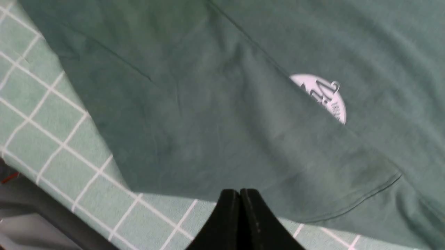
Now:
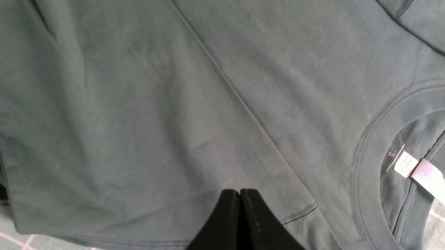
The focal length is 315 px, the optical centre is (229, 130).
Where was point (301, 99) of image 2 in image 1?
[404, 58]
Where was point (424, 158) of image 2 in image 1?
out of view
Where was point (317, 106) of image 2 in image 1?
[419, 64]
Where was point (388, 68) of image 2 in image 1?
out of view
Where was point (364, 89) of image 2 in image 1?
out of view
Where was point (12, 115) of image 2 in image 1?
[165, 63]
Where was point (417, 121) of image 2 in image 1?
out of view
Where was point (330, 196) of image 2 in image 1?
[433, 148]
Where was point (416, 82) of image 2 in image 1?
out of view
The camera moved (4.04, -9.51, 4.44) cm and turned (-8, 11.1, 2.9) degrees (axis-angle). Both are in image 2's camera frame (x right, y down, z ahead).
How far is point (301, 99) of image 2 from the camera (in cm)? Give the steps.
Match in image 1: (404, 58)
Lens distortion: small
Without the rotation = (404, 58) rotated by (8, -11.1, -2.9) degrees = (332, 11)
Parallax in y = 11 - 99 = -88 px
Pixels from centre = 11 - 130 = -119 px
Depth = (focal length * move down - pixels from centre * move ahead) / parallax = (315 * (-9.51) - (-119) * 4.44) / (-88) = (-2995.65 - (-528.36)) / (-88) = -2467.29 / (-88) = 28.0 cm
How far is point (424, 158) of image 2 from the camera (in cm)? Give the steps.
Match in image 1: out of view, so can't triangulate
Depth ≈ 29.6 cm
